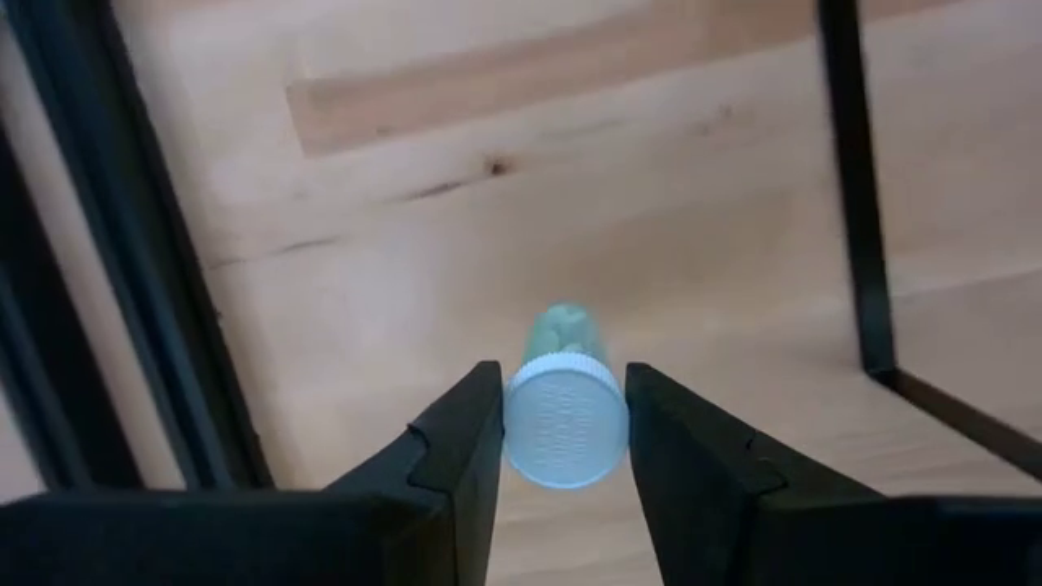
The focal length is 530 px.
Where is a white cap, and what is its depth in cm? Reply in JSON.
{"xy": [565, 414], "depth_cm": 9.9}
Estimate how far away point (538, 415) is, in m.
0.100
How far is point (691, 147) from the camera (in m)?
0.172
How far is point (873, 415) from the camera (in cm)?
18.5
